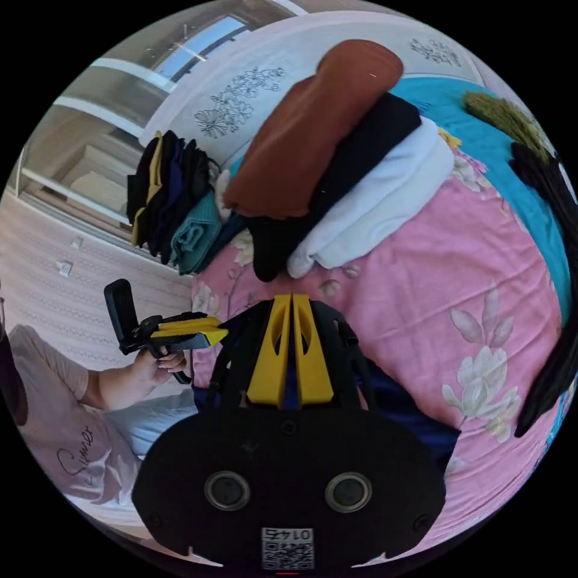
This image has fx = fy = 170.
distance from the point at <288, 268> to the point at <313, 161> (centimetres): 14.4
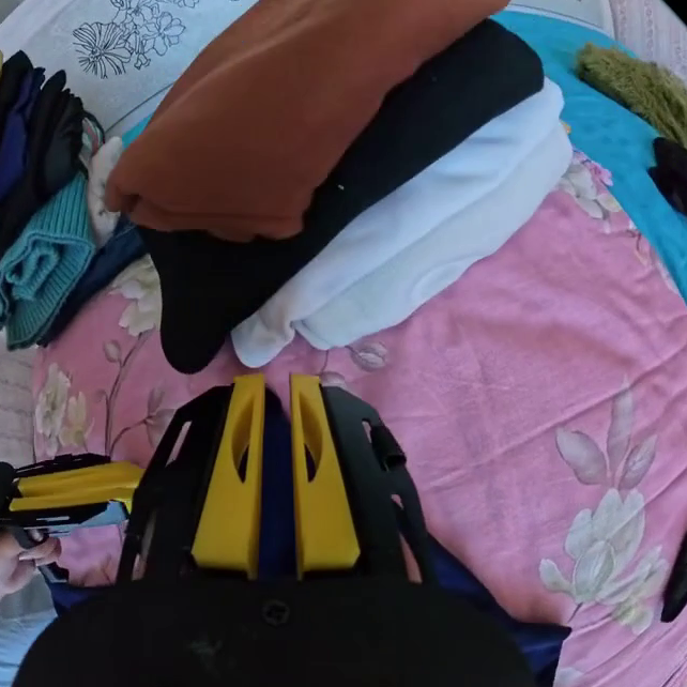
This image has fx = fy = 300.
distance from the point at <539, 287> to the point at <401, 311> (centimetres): 10.4
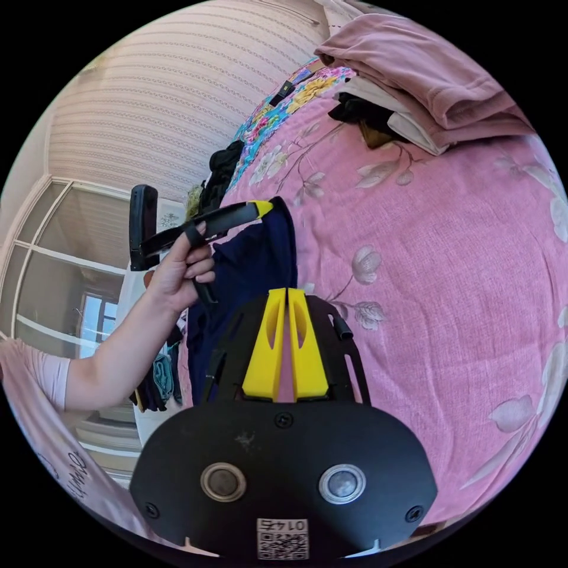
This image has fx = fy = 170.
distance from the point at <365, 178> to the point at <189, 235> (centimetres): 19.3
